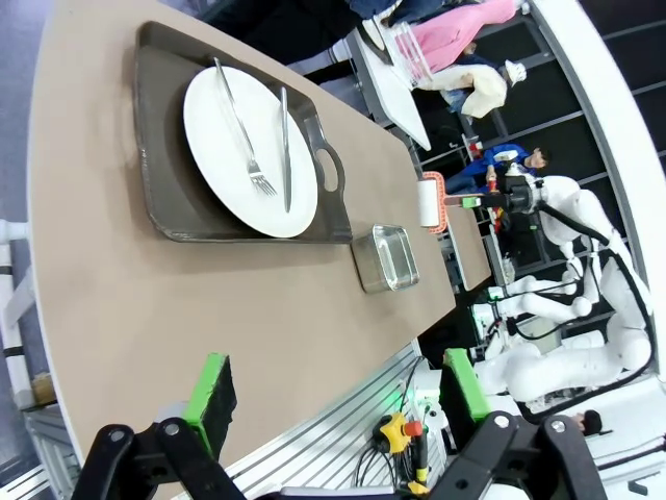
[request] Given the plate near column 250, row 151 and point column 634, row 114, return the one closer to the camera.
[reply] The plate near column 250, row 151.
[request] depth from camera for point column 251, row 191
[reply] 46.6cm.
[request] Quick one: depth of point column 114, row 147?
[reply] 31.9cm.
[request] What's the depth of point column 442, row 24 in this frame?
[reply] 186.3cm.
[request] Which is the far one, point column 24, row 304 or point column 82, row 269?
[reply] Point column 24, row 304.
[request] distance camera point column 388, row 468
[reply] 83.7cm.
